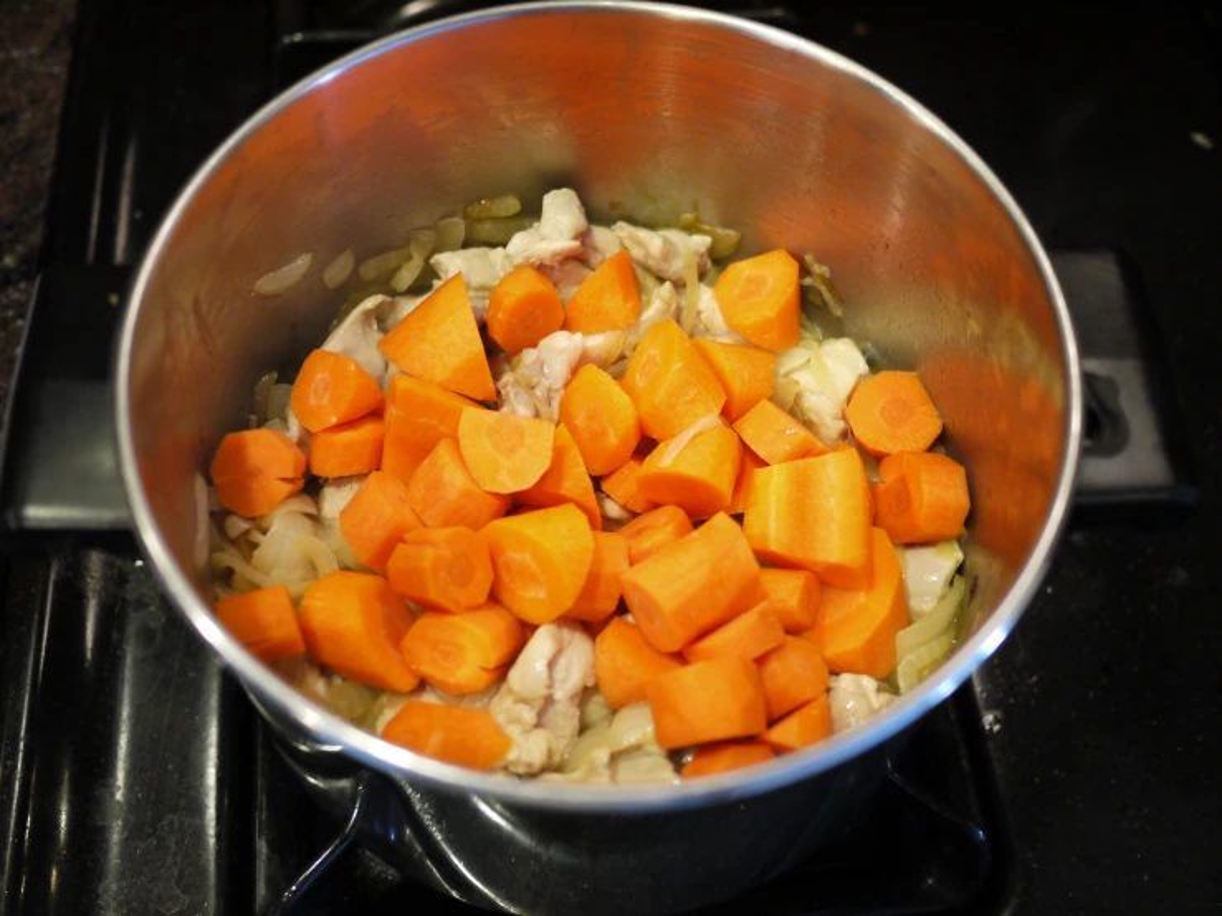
Q1. Let me know the depth of the white chicken chunk located at (544, 696).
A1. 16.2 inches

Q2. Depth of the translucent cooked onion located at (931, 620) from the viewer?
A2. 17.2 inches

